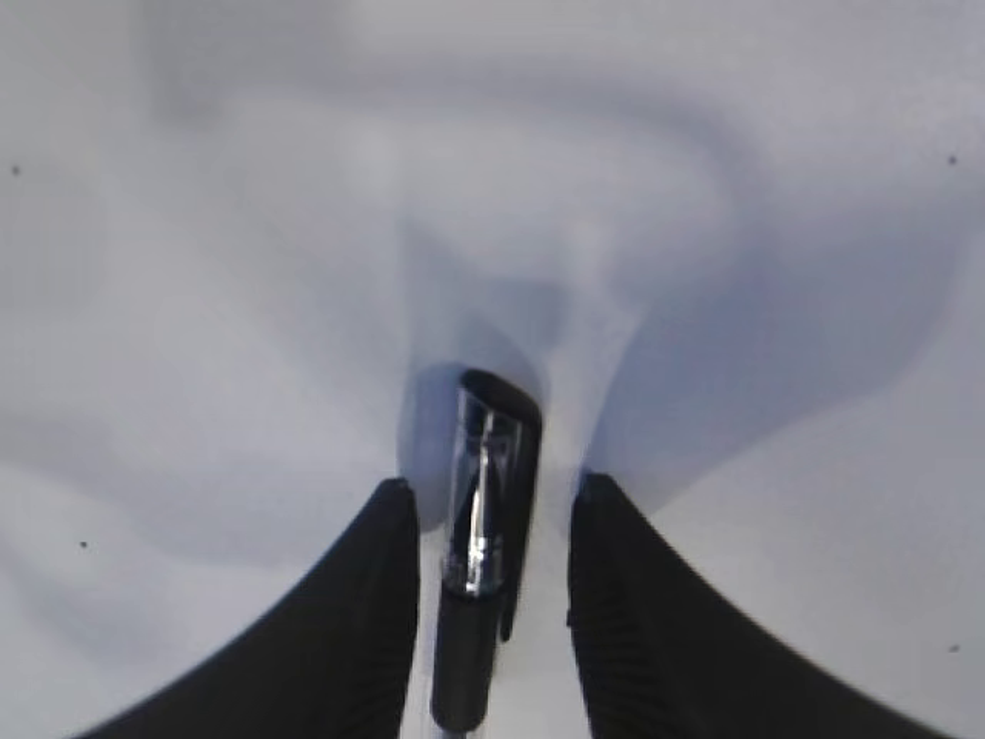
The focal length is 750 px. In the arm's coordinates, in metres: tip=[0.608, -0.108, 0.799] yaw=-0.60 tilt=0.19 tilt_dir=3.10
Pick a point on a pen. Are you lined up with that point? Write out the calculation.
Pen: at (480, 541)
Going straight down, the gripper lands at: (487, 498)
Offset right in the image: about 0.000 m
Offset up in the image: about -0.002 m
Image right, in the arm's axes = (cos(yaw), sin(yaw)) = (cos(-0.60), sin(-0.60)) = (0.825, -0.565)
Image up, in the arm's axes = (-sin(yaw), cos(yaw)) = (0.565, 0.825)
Move = offset right * image right + offset up * image up = 0.000 * (0.825, -0.565) + (-0.002) * (0.565, 0.825) = (-0.001, -0.002) m
Goal = tip + move = (0.608, -0.108) + (-0.001, -0.002) = (0.607, -0.110) m
Length of the move = sqrt((-0.001)^2 + (-0.002)^2) = 0.002 m
Lined up (within 0.02 m)? 0.002 < 0.02, so yes
